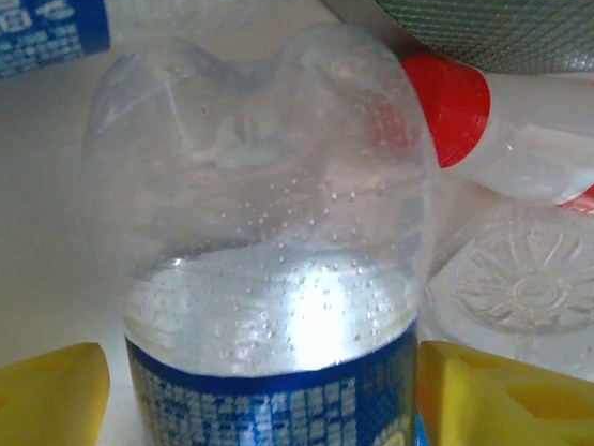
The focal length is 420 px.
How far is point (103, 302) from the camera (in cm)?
10.0
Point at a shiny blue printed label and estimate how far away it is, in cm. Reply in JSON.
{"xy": [231, 433], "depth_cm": 6.5}
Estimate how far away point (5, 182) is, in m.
0.09
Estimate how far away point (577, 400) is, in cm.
6.7
